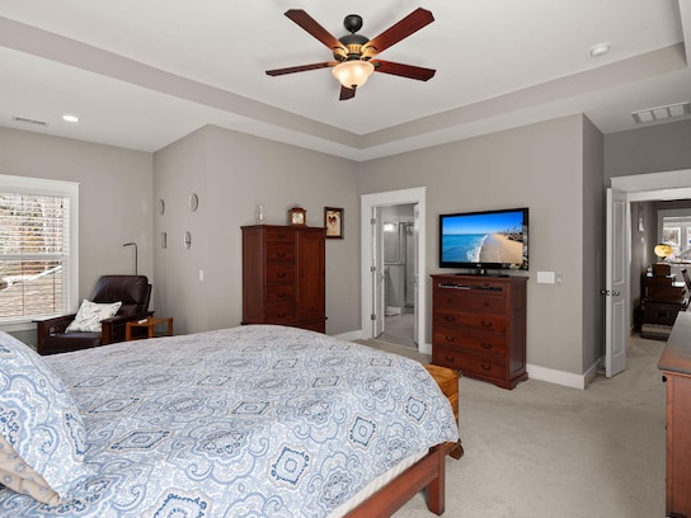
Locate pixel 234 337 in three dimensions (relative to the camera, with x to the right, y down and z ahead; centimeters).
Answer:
(-73, 51, 255)

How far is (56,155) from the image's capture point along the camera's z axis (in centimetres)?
442

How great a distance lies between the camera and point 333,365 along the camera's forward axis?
1939 mm

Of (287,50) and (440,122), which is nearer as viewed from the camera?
(287,50)

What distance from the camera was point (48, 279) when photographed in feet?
14.6

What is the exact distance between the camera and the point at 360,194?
5742 mm

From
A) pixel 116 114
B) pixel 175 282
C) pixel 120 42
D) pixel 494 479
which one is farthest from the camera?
pixel 175 282

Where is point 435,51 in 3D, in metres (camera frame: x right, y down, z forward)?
(0.69, -1.60, 3.04)

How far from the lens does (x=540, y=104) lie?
3611mm

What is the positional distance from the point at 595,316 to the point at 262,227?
143 inches

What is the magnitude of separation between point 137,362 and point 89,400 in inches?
20.3

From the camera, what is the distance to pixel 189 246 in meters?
4.37

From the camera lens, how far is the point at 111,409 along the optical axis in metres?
1.39

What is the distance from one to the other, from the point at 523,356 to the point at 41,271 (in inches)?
213

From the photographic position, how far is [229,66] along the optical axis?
3.26 m

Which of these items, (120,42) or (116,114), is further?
(116,114)

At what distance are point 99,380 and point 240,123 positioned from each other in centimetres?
308

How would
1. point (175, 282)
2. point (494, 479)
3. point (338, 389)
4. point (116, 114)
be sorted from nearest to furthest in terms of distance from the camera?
point (338, 389)
point (494, 479)
point (116, 114)
point (175, 282)

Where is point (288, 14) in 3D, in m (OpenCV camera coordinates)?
(-0.29, -1.26, 2.01)

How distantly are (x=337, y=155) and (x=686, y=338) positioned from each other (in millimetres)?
4265

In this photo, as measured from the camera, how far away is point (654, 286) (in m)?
6.56

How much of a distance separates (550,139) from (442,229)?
144 centimetres

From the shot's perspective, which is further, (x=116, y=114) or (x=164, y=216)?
(x=164, y=216)
